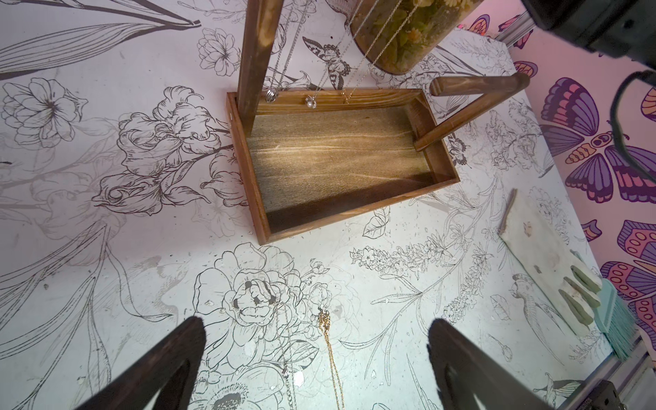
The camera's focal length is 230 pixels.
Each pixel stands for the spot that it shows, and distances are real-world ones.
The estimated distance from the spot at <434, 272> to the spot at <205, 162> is 13 inches.
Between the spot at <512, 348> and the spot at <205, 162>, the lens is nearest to the spot at <205, 162>.
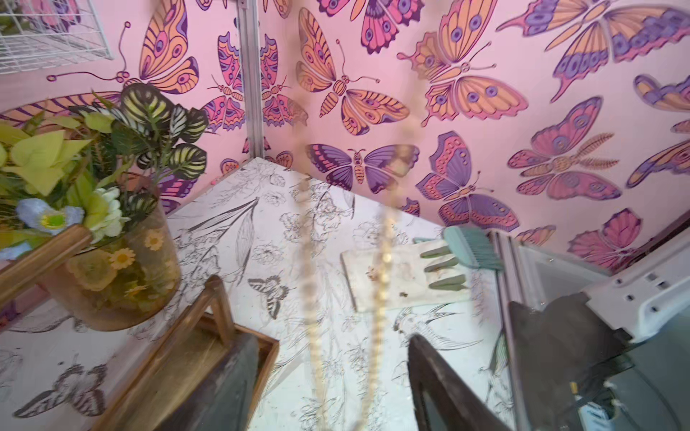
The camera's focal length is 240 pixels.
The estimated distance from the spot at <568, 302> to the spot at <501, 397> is 6 inches.
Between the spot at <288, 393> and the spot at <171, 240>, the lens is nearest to the spot at <288, 393>.
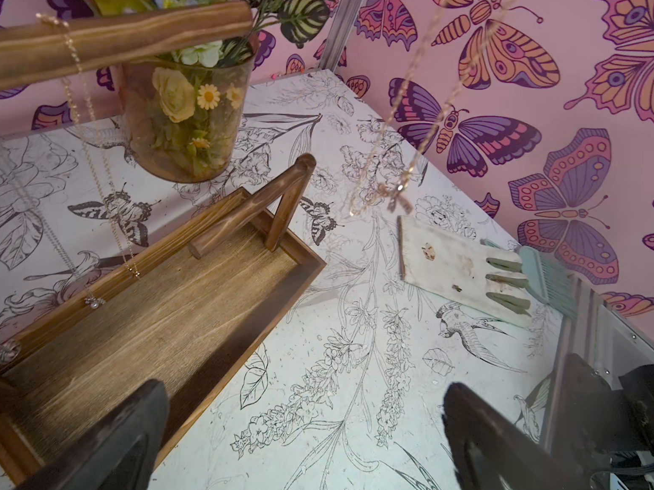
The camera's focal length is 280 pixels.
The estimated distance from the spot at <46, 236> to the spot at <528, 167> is 31 inches.
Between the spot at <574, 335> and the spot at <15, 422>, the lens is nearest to the spot at <15, 422>.
